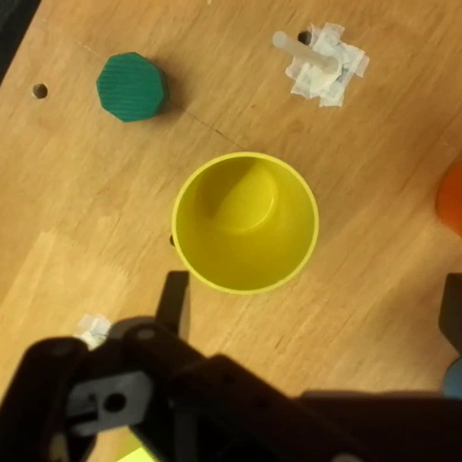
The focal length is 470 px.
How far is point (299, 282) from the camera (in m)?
0.347
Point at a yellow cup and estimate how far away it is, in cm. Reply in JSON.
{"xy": [245, 212], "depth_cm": 33.0}
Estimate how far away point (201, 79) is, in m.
0.307
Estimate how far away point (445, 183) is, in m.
0.319
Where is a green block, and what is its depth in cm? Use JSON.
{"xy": [131, 84], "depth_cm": 27.0}
